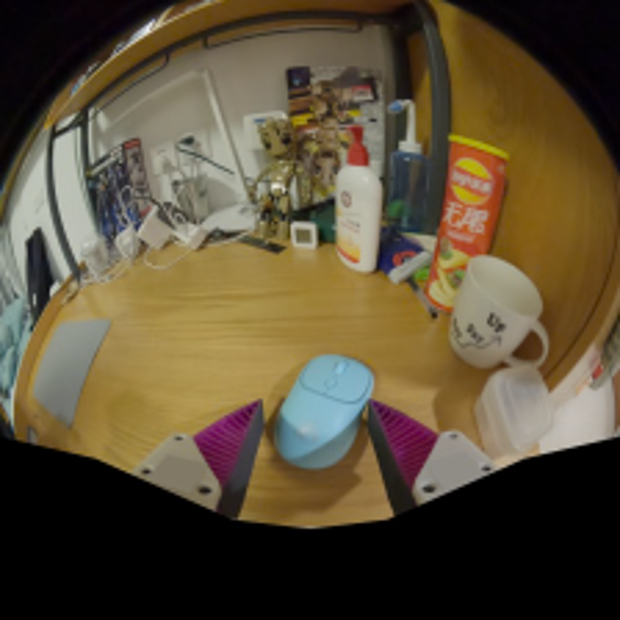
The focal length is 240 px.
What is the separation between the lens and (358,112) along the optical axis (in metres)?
0.352

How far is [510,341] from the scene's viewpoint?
0.539ft

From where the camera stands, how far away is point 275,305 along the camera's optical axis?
305 millimetres

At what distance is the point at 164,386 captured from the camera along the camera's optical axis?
22.1 cm

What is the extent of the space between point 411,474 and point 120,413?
28.7 cm

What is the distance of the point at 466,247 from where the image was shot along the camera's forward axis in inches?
8.36

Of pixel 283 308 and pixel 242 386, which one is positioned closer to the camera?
pixel 242 386

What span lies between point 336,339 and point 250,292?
0.470 feet

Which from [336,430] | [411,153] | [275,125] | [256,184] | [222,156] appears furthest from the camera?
[222,156]

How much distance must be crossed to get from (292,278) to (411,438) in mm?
279

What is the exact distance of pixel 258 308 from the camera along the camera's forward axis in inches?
11.92

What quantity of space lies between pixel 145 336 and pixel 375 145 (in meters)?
0.538

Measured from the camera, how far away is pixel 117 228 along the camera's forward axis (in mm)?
483

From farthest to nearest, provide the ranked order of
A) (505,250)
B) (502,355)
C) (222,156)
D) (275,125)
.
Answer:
(222,156) > (275,125) > (505,250) > (502,355)

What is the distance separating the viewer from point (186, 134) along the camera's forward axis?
410 millimetres

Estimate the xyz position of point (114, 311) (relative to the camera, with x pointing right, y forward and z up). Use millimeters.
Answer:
(-349, 324, -4)

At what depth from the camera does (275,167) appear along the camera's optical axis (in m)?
0.404

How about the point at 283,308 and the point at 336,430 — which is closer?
the point at 336,430

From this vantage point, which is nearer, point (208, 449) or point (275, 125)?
point (208, 449)

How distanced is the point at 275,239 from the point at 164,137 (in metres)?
0.435

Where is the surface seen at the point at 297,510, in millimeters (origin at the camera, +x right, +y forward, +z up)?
(-10, 134, -153)

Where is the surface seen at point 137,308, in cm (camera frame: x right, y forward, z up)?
(-28.5, 32.3, 0.1)

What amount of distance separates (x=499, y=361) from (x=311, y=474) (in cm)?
21.6
